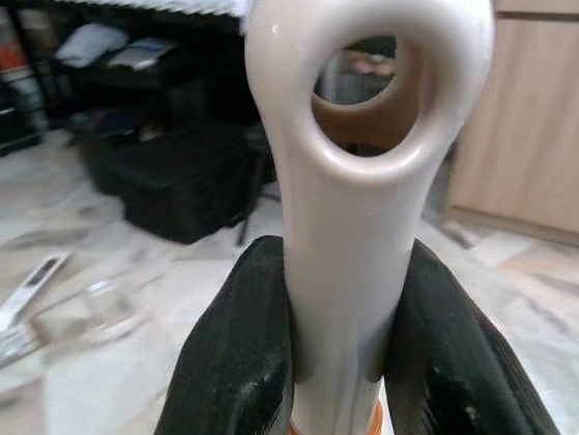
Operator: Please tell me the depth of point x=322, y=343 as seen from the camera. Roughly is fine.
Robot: 7 cm
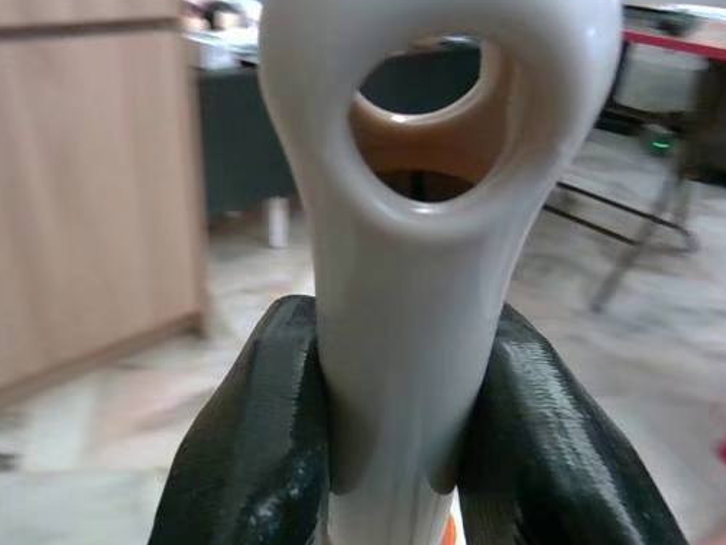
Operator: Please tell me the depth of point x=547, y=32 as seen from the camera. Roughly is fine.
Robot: 7 cm
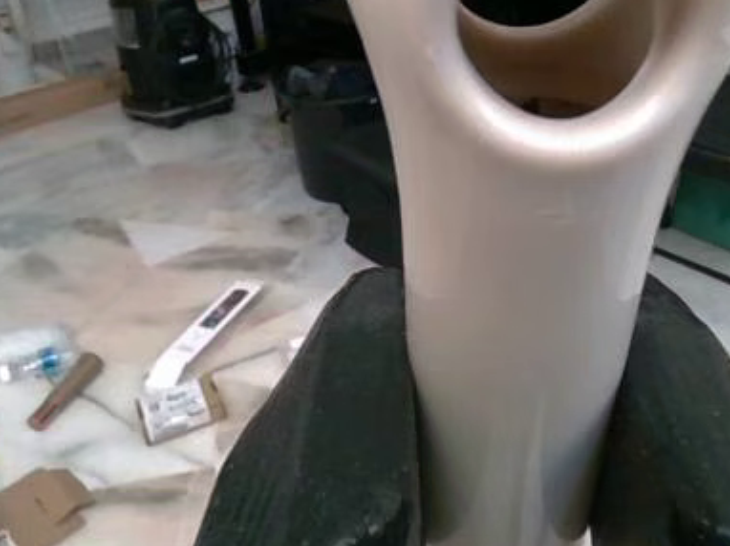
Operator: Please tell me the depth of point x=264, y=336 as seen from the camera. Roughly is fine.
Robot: 145 cm
